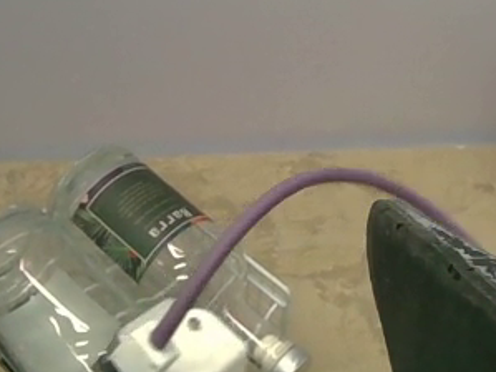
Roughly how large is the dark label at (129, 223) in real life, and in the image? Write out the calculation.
Actual size ≈ 6.9 cm
Edge pixels: (104, 249), (167, 185)
Size in pixels = √((167 − 104)² + (249 − 185)²) = 90 px
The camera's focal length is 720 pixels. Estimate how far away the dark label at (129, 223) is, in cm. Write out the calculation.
Distance = focal length × actual size / size in pixels = 720 × 6.9 / 90 = 55.2 cm
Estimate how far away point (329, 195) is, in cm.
81.8
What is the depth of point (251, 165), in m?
0.852
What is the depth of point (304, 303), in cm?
70.9
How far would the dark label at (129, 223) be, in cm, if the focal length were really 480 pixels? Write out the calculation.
Distance = focal length × actual size / size in pixels = 480 × 6.9 / 90 = 36.8 cm
